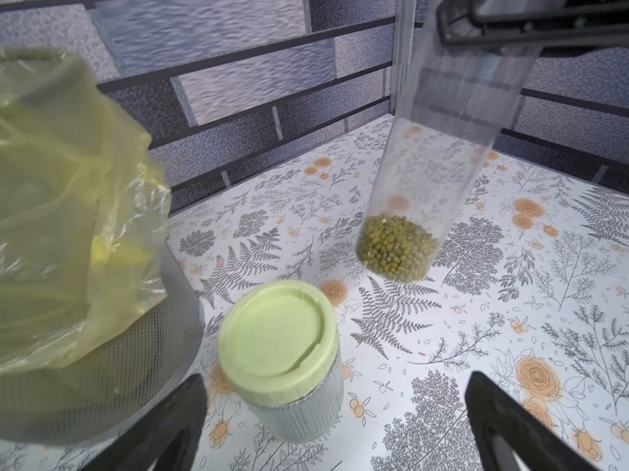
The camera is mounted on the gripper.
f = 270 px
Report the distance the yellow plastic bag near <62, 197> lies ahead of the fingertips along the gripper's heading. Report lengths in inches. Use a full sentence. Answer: The yellow plastic bag near <62, 197> lies ahead of the gripper tips, along the gripper axis, by 2.5 inches.
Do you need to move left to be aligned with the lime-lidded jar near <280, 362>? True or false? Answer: true
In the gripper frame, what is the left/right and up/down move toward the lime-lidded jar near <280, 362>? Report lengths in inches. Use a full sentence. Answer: The alignment correction needed for the lime-lidded jar near <280, 362> in gripper coordinates is 1.3 inches to the left and 2.1 inches down.
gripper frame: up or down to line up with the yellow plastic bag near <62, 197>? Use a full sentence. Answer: In the end effector's frame, pointing straight at the yellow plastic bag near <62, 197> requires the gripper to move up.
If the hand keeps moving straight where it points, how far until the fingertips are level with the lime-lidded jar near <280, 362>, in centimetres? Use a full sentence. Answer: The approach-axis offset between the TCP and the lime-lidded jar near <280, 362> is 5.2 centimetres.
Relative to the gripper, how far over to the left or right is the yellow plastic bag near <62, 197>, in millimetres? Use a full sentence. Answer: The left-right offset of the yellow plastic bag near <62, 197> with respect to the end effector is 136 millimetres to the left.
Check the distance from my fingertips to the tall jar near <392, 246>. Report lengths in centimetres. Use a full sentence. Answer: The tall jar near <392, 246> lies roughly 10.6 centimetres from the fingertips.
